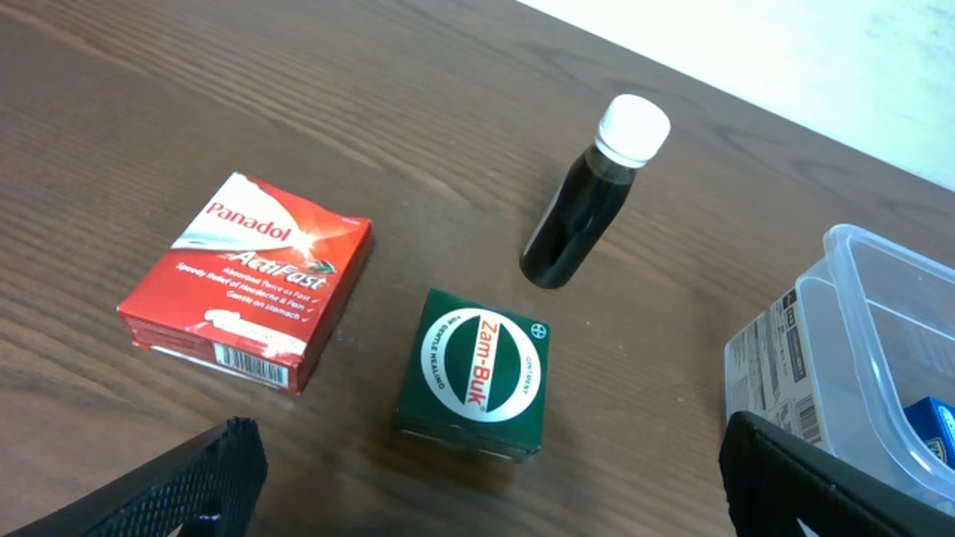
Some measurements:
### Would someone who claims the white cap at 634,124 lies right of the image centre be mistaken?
no

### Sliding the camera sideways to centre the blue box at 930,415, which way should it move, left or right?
right

